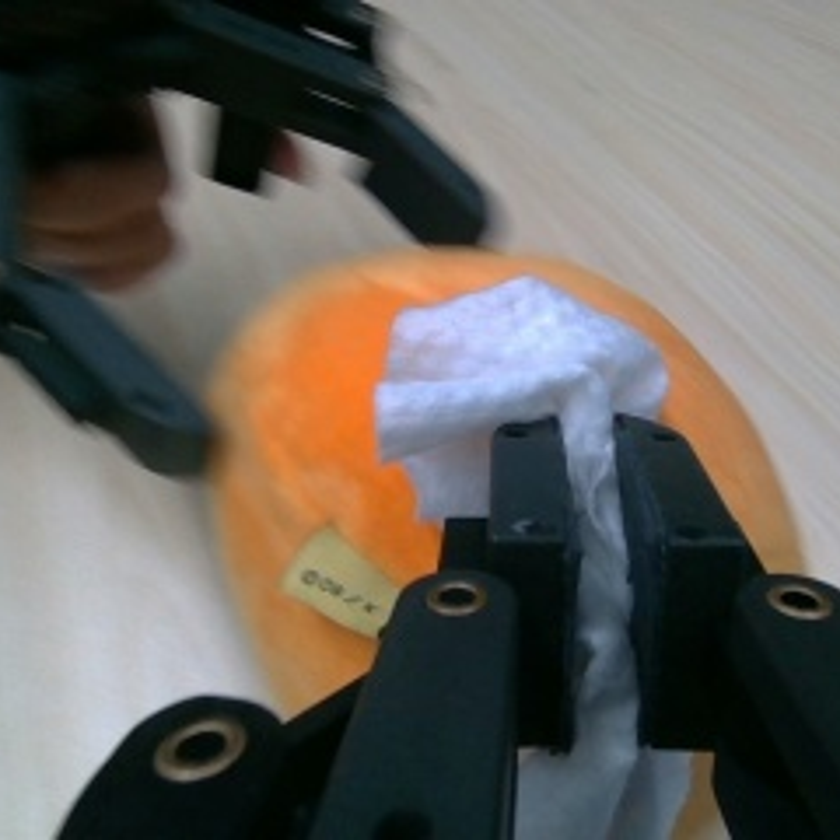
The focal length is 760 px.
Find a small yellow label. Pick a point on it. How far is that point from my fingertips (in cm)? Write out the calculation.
Where the fingertips would meet: pixel (566, 464), depth ≈ 11.2 cm
Small yellow label: pixel (341, 582), depth ≈ 11.0 cm
Forward = object depth - fingertip depth = 11.0 - 11.2 = -0.2 cm
Right of the fingertips ≈ -3.3 cm
Down from the fingertips ≈ 1.7 cm
Total distance = sqrt(forward^2 + right^2 + down^2) = sqrt((-0.2)^2 + (-3.3)^2 + 1.7^2) = 3.7 cm
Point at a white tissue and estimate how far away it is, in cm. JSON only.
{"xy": [519, 386], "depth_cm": 10.2}
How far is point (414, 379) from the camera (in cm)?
10.7
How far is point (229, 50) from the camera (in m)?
0.167
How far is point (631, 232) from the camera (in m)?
0.327
